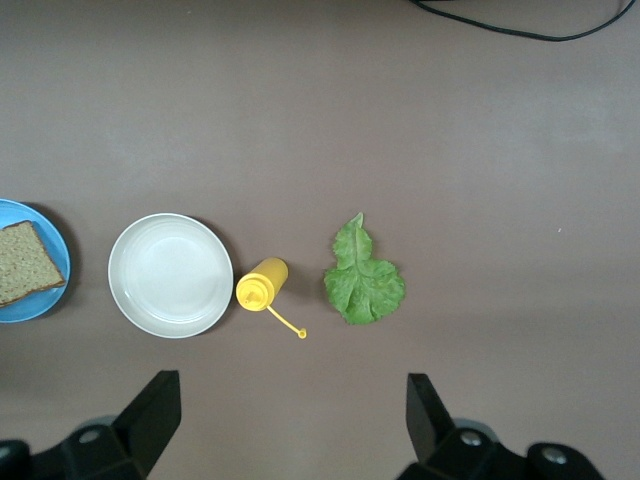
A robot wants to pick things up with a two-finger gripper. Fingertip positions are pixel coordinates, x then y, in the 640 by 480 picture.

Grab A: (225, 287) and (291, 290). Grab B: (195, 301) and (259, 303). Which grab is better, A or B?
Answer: A

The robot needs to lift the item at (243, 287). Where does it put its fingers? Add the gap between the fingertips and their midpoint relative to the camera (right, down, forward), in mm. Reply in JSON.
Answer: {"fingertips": [[234, 288], [283, 286]], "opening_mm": 63, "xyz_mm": [-80, 58, 490]}

